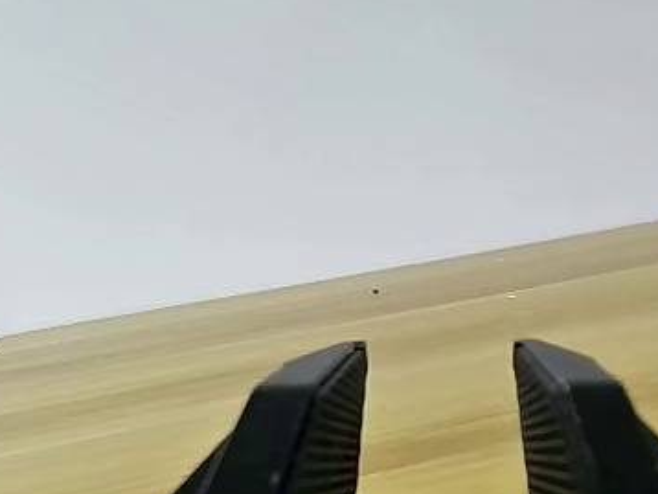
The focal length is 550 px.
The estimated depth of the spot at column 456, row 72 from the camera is 53 centimetres.
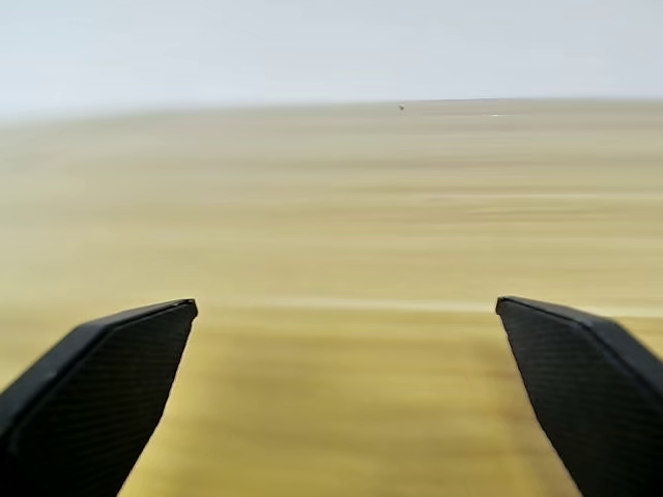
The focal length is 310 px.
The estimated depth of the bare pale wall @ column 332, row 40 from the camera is 46 centimetres.
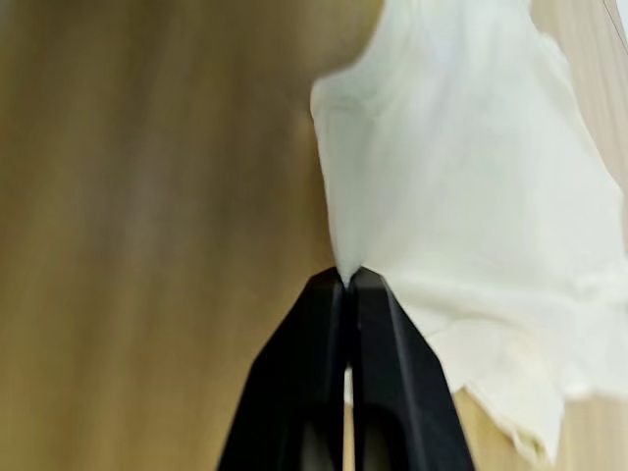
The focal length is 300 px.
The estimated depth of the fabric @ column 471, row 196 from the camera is 21 centimetres.
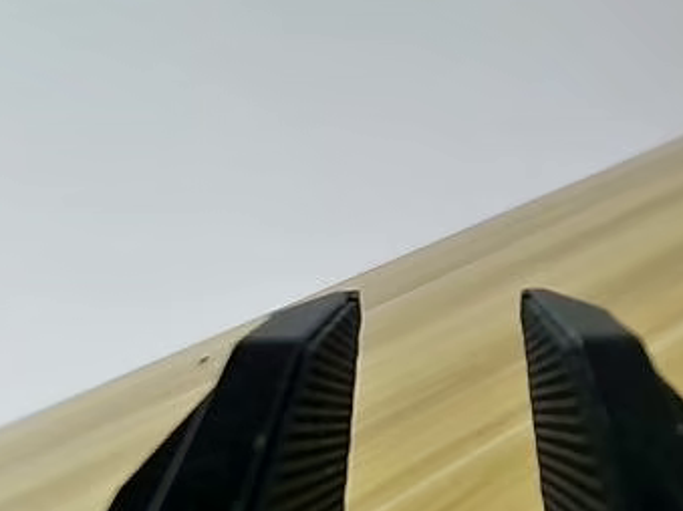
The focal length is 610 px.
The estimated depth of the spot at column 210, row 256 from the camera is 62 centimetres.
